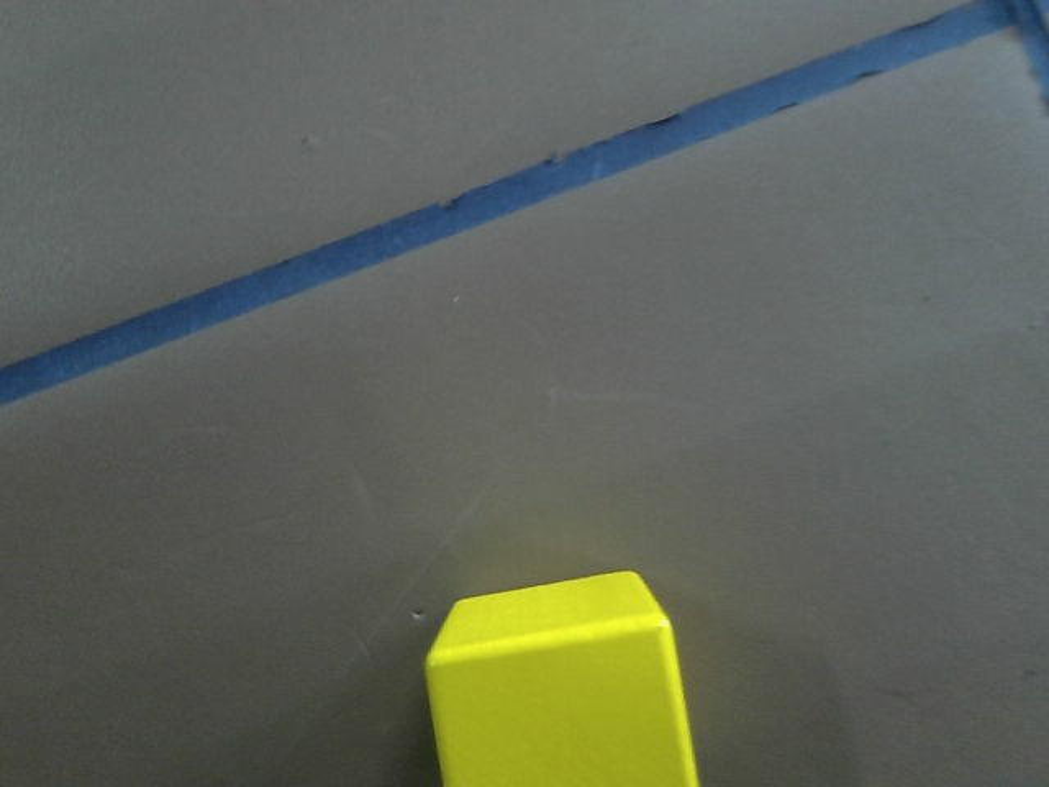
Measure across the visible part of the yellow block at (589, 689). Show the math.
True size ≈ 5.0 cm
Edge pixels: (432, 715), (681, 675)
Size in pixels = sqrt((681 - 432)^2 + (715 - 675)^2) = 252 px
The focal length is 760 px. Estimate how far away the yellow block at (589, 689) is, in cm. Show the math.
Depth = focal length * true size / size in pixels = 760 * 5.0 / 252 = 15.1 cm
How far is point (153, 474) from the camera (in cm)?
20.1
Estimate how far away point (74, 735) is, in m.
0.198
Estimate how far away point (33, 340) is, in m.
0.203
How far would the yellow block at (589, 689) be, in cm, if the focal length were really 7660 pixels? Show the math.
Depth = focal length * true size / size in pixels = 7660 * 5.0 / 252 = 152.0 cm
